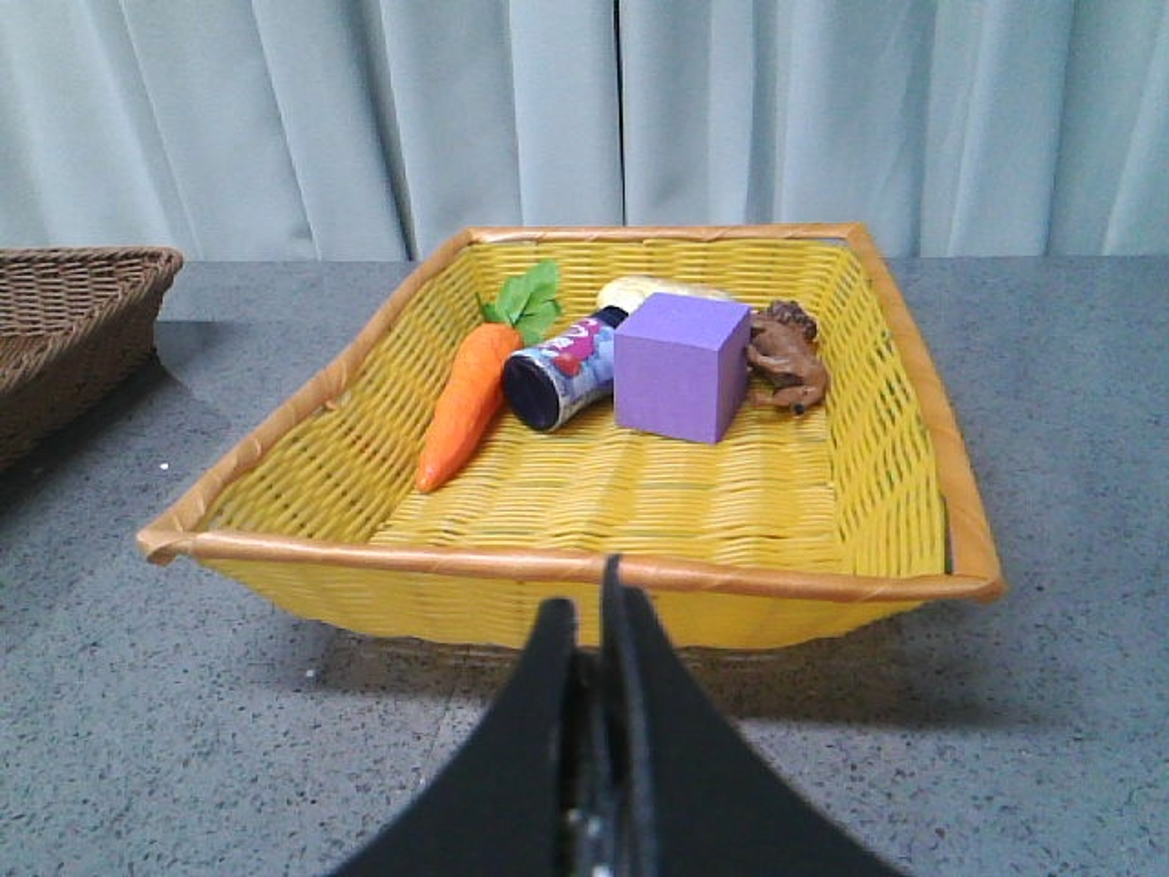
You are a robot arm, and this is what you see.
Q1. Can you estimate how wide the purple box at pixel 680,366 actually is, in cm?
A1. about 7.7 centimeters

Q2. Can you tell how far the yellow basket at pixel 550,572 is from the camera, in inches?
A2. about 11.6 inches

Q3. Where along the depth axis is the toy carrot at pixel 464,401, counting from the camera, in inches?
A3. about 19.4 inches

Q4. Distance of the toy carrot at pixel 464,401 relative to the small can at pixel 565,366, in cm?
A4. about 5.8 centimeters

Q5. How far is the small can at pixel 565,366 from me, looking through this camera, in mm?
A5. about 495 millimeters

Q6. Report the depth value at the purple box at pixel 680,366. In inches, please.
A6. about 18.6 inches

